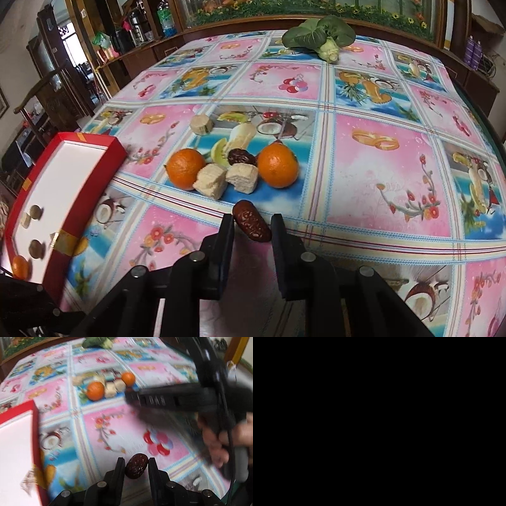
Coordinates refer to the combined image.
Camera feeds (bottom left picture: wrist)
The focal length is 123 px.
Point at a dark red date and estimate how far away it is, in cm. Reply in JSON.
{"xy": [137, 466], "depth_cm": 11.5}
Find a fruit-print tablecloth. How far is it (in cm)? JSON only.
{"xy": [118, 424], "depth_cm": 17.9}
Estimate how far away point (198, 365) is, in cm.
8.5
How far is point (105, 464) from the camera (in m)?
0.140
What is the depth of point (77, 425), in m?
0.169
